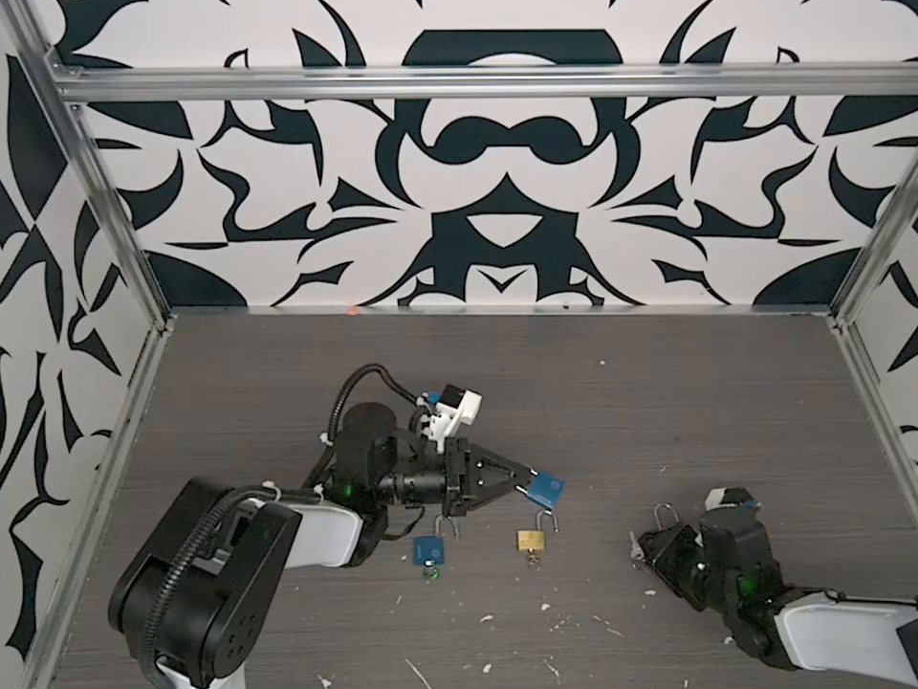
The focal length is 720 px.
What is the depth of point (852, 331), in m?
1.288
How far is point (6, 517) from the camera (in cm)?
88.9
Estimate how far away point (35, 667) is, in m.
0.908
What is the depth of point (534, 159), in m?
1.068
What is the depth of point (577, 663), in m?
0.870
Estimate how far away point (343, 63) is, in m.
0.955
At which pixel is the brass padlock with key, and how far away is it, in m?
(531, 544), 0.965 m
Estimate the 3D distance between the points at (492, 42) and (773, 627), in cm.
76.1
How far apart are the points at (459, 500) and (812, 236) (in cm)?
76.6
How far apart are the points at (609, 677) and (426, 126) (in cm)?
76.4
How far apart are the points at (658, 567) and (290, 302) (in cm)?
78.1
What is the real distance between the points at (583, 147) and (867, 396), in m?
0.621
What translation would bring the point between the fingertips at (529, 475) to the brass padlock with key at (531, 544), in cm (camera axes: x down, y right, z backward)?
10.8, 1.3, -12.3
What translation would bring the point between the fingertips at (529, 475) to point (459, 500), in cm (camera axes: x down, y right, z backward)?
2.6, -8.1, 2.3
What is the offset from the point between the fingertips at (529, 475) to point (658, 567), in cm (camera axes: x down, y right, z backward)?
10.8, 15.0, 0.0
